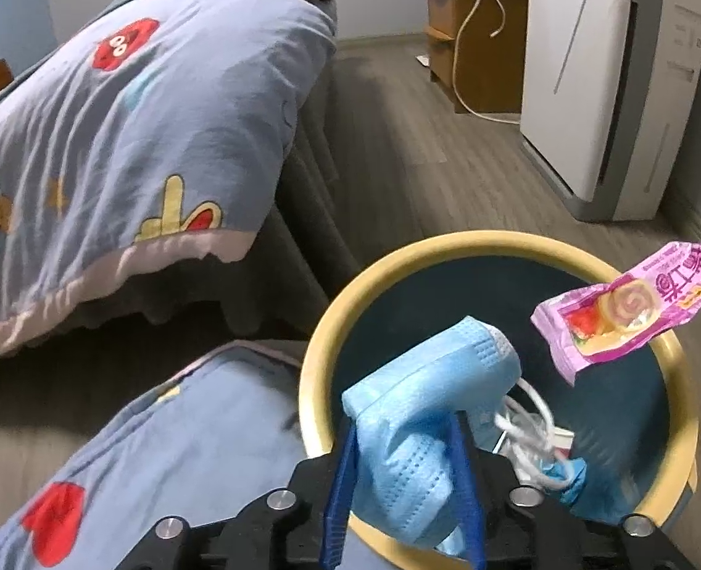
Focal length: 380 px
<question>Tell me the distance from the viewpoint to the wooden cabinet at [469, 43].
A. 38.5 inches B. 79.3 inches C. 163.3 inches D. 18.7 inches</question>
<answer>A</answer>
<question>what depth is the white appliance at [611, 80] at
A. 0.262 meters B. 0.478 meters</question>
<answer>B</answer>
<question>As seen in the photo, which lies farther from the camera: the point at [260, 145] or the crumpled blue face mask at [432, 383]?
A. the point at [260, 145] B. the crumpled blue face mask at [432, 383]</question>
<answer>A</answer>
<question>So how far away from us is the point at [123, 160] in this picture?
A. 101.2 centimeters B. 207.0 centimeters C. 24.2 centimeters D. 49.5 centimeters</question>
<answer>C</answer>
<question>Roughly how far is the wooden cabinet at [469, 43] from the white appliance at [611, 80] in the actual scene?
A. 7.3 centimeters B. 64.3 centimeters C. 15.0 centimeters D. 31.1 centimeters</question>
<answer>B</answer>
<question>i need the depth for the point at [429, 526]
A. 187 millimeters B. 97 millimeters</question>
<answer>B</answer>
